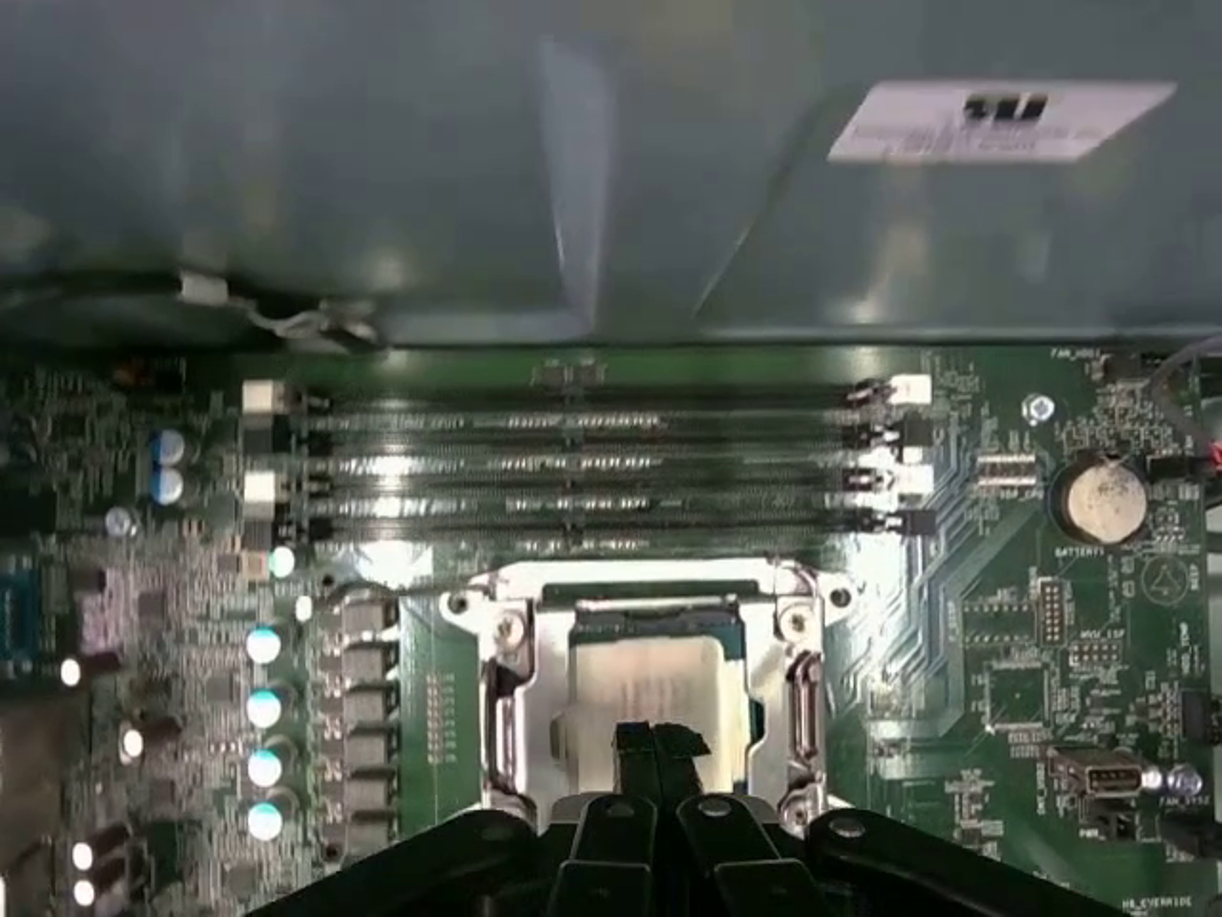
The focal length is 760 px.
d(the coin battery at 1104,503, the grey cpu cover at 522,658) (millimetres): 147
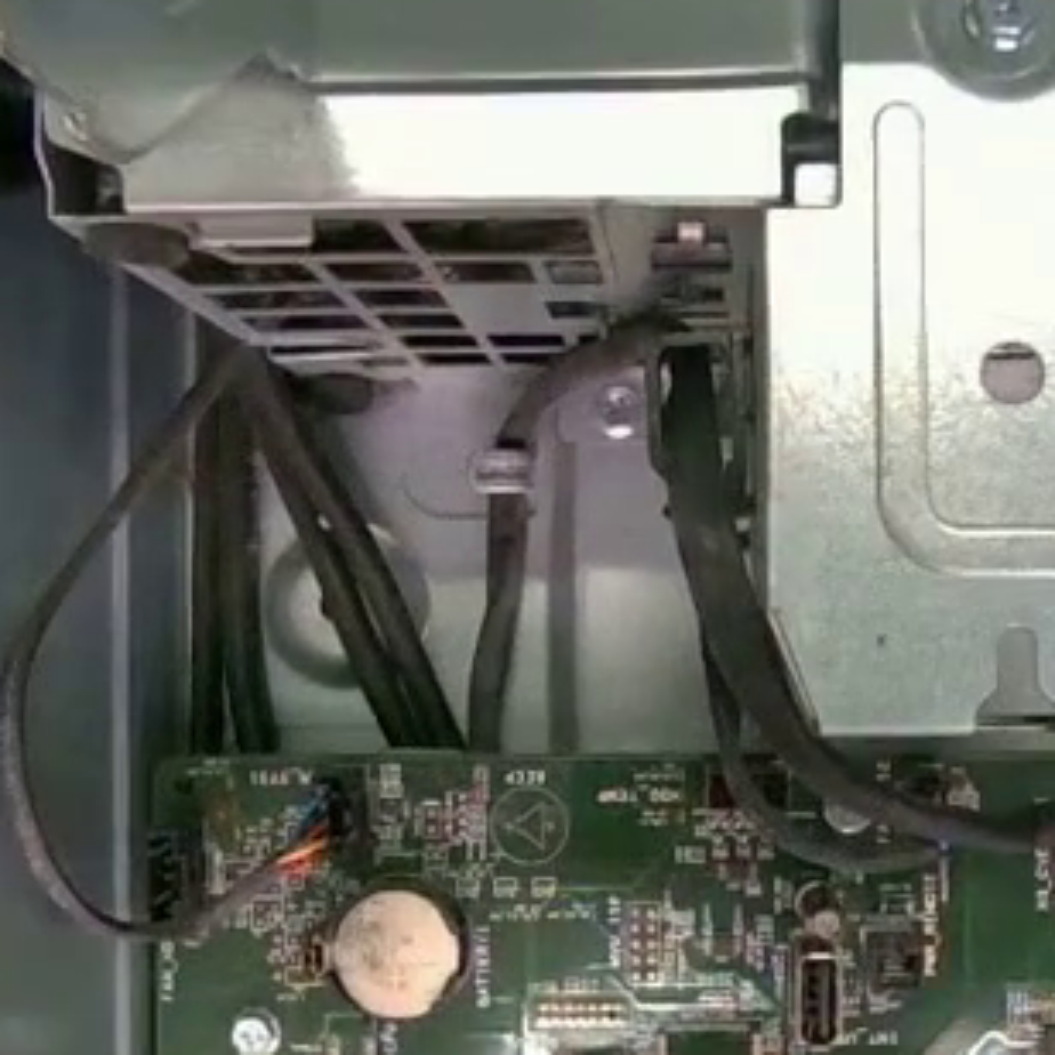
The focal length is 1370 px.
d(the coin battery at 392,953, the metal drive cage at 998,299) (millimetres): 136
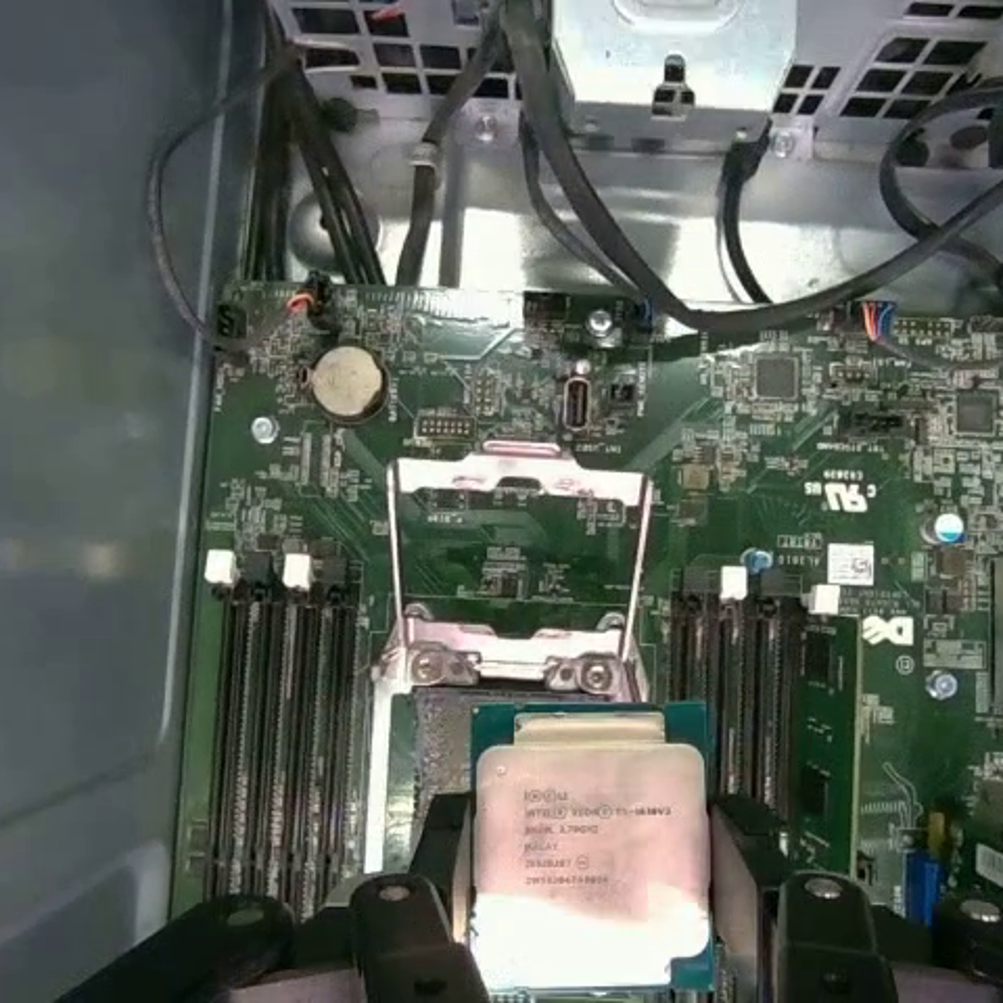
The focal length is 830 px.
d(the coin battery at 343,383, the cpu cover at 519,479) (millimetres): 56
